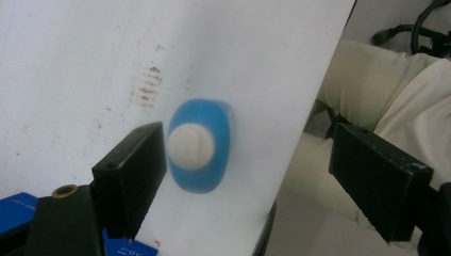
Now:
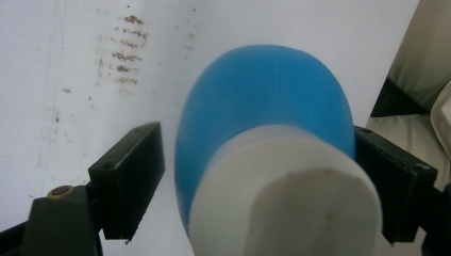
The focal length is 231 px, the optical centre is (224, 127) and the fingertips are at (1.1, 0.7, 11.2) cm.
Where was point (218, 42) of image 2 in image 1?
[204, 85]
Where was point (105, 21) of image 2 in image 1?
[137, 69]
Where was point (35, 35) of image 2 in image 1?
[95, 75]
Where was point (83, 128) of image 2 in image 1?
[115, 133]
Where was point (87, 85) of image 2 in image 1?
[122, 107]
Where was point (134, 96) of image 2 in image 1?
[150, 115]
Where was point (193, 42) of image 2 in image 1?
[189, 84]
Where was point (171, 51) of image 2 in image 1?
[176, 89]
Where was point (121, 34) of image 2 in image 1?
[146, 77]
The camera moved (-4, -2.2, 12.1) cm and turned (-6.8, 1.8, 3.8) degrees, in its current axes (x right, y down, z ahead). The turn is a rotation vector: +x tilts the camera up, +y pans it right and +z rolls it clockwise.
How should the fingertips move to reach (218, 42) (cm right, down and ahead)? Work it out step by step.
Match in image 1: (204, 85)
Lens distortion: small
With the camera's turn undone = (204, 85) rotated by (6.8, -1.8, -3.8) degrees = (192, 57)
Parallax in x = 192 - 218 = -26 px
Pixels from centre = 192 - 224 = -32 px
Depth = (focal length * move right - pixels from centre * move ahead) / parallax = (231 * (-4) - (-32) * 12.1) / (-26) = (-924 - (-387.2)) / (-26) = -536.8 / (-26) = 20.6 cm
Right of the camera = (x - centre x) * depth / focal length = (218 - 224) * 20.6 / 231 = -0.5 cm
Down from the camera = (y - centre y) * depth / focal length = (42 - 127) * 20.6 / 231 = -7.6 cm
Offset = (right, down, depth) - fingertips = (-0.5, -7.6, 20.6) - (1.1, 0.7, 11.2) = (-1.6, -8.3, 9.4) cm
Between the fingers? no
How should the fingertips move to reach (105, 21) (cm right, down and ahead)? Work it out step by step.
Match in image 1: (137, 69)
Lens distortion: small
With the camera's turn undone = (137, 69) rotated by (6.8, -1.8, -3.8) degrees = (120, 44)
Parallax in y = 44 - 21 = 23 px
Pixels from centre = 44 - 127 = -83 px
Depth = (focal length * move down - pixels from centre * move ahead) / parallax = (231 * (-2.2) - (-83) * 12.1) / 23 = (-508.2 - (-1004.3)) / 23 = 496.1 / 23 = 21.6 cm
Right of the camera = (x - centre x) * depth / focal length = (105 - 224) * 21.6 / 231 = -11.1 cm
Down from the camera = (y - centre y) * depth / focal length = (21 - 127) * 21.6 / 231 = -9.9 cm
Offset = (right, down, depth) - fingertips = (-11.1, -9.9, 21.6) - (1.1, 0.7, 11.2) = (-12.2, -10.6, 10.4) cm
Between the fingers? no
